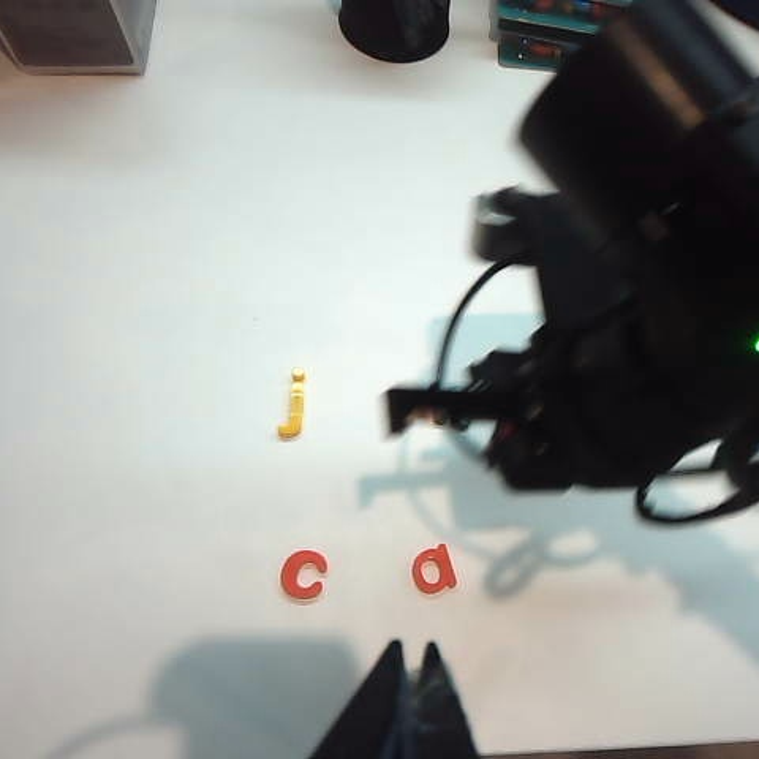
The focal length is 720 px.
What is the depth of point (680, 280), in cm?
18.5
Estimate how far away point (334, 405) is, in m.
0.415
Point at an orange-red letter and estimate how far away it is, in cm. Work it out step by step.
Pixel: (438, 554)
Edges: (425, 549), (439, 590)
Size in pixels = sqrt((439 - 425)^2 + (590 - 549)^2) = 43 px
Physical size: about 2.2 cm
Depth = focal length * physical size / size in pixels = 720 * 2.2 / 43 = 36.8 cm
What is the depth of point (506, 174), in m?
0.510
